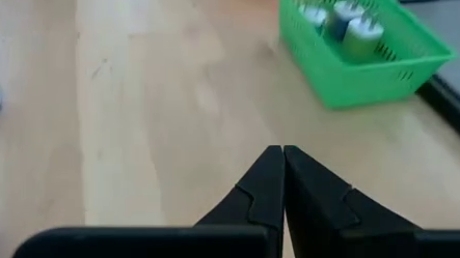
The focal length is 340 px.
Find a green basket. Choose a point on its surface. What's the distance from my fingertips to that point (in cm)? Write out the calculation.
Where the fingertips would meet: at (281, 158), depth ≈ 10.9 cm
Green basket: at (349, 84), depth ≈ 26.9 cm
Ahead = object depth - fingertip depth = 26.9 - 10.9 = 16.0 cm
Right of the fingertips ≈ 7.0 cm
Down from the fingertips ≈ -3.2 cm
Straight-line distance = sqrt(ahead^2 + right^2 + down^2) = sqrt(16.0^2 + 7.0^2 + (-3.2)^2) = 17.8 cm
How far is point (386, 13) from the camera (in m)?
0.343
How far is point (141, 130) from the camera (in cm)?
26.1
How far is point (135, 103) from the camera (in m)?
0.281
